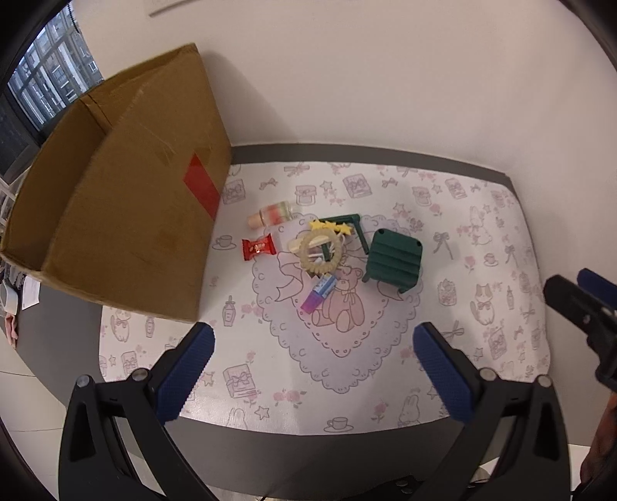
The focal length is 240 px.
I want to know how far the purple-blue tube near (318, 295) is from the camera.
(A) 0.17 m (B) 0.26 m
(B) 0.26 m
Is the distance from the camera to the red candy wrapper near (259, 249) greater than the distance to the dark green toy suitcase near (393, 260)?
(A) No (B) Yes
(B) Yes
Would you say point (378, 370) lies more than 0.2 m from where the camera is?
(A) No (B) Yes
(B) Yes
Depth of the pink-printed mat near (482, 239) from the viewer?
(A) 0.52 m (B) 0.97 m (C) 0.28 m
(C) 0.28 m
